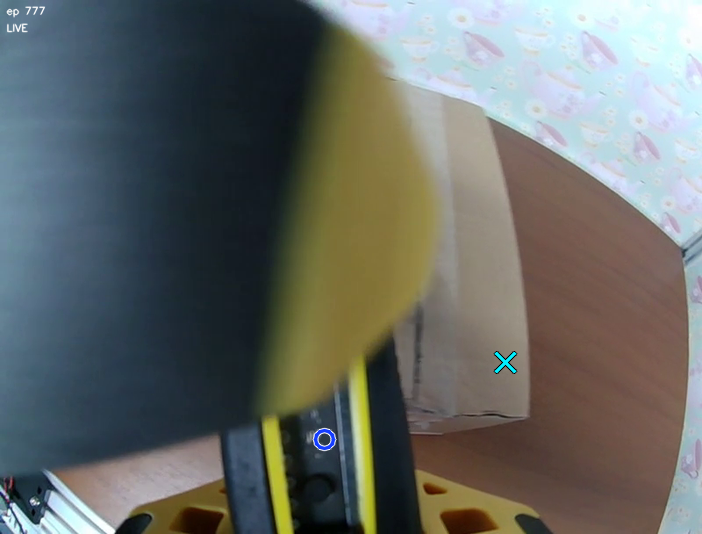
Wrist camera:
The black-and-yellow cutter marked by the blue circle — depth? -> roughly 6.3 cm
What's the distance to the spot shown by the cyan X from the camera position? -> roughly 17.1 cm
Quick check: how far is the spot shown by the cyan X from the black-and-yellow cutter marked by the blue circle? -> roughly 13.8 cm
